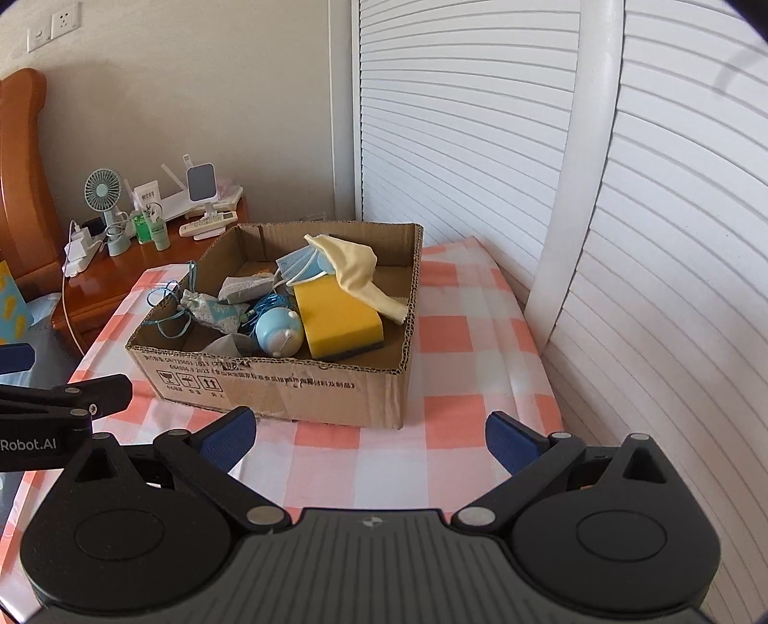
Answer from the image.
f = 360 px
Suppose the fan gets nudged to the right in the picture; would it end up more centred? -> Yes
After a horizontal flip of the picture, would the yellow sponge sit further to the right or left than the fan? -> Left
